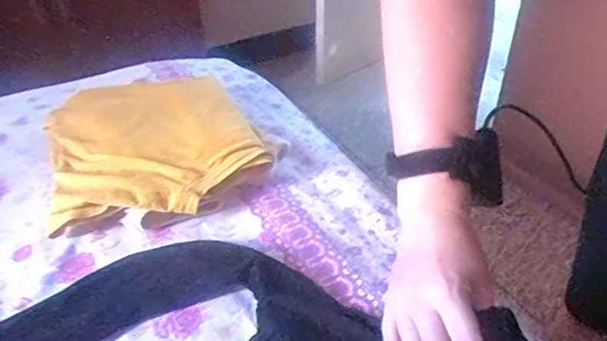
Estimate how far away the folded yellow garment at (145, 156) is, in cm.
74.7
